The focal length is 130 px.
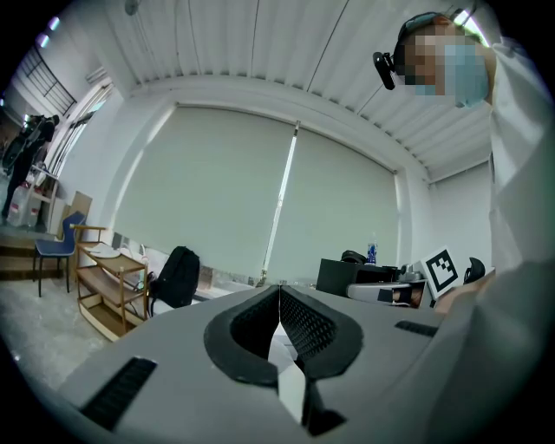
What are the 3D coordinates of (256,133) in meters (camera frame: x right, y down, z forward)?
(-0.253, -1.002, 1.303)

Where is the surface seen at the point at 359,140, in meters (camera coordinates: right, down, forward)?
(1.111, -1.121, 1.455)

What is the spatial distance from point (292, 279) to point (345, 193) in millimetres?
1091

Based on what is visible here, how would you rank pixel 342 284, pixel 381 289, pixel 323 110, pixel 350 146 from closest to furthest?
pixel 381 289, pixel 342 284, pixel 323 110, pixel 350 146

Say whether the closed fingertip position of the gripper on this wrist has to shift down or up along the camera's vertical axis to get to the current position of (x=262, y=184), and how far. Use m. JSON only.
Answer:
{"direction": "up", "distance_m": 0.409}

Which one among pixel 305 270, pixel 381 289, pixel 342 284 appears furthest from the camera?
pixel 305 270

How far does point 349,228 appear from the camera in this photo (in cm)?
131.4

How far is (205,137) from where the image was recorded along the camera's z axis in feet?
3.887

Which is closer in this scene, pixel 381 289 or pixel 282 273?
pixel 381 289

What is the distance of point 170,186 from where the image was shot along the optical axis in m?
1.035

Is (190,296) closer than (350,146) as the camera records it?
Yes

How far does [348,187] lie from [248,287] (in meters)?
1.720

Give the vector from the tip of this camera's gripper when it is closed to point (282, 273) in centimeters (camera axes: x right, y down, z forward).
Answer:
(2.4, 40.6, 98.8)

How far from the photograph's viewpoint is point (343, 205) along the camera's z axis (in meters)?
1.350

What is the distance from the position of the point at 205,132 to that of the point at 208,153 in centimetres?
33.2

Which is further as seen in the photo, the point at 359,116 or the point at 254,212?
the point at 359,116

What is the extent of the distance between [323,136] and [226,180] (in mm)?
1341

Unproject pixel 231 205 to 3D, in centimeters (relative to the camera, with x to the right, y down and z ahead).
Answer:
(-41.8, -14.7, 112.8)

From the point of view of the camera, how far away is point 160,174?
102.8 cm

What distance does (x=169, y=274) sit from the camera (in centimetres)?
81.1

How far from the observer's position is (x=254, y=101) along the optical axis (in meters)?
1.227

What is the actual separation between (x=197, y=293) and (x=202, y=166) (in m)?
1.229

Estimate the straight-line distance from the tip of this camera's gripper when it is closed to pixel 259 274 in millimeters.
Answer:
1070

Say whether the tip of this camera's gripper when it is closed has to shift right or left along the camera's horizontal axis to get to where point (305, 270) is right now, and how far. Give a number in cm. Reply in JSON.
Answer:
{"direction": "right", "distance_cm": 24.1}

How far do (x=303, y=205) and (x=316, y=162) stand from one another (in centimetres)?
56.9

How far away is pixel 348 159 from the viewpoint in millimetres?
1494

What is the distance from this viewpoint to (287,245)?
115.5 cm
